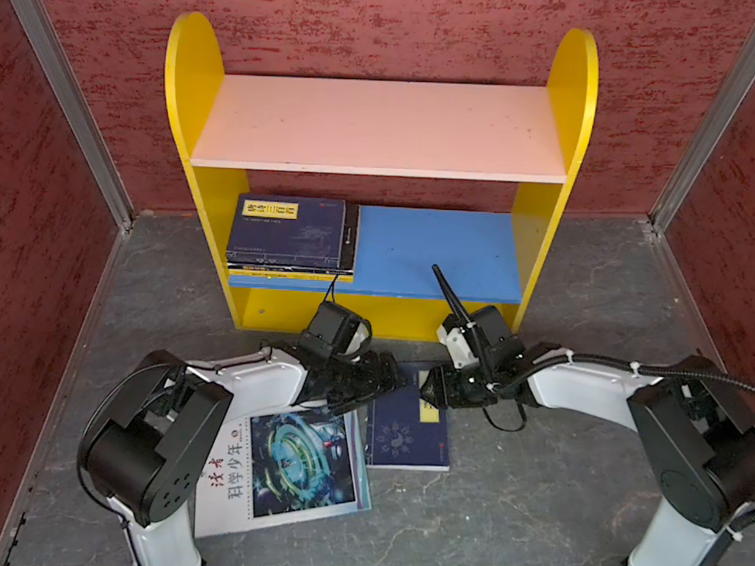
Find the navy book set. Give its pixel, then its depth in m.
(283, 233), 0.949 m
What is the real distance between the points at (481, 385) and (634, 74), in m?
0.646
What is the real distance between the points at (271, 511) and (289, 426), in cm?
13.6
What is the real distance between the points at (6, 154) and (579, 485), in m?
1.031
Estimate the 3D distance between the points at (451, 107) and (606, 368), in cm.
42.5
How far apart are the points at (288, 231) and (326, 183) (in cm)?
26.9
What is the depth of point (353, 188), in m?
1.219
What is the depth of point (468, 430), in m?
0.926
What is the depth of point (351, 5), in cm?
91.4
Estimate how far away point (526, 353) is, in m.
0.730
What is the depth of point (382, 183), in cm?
122.7
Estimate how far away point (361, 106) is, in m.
0.822
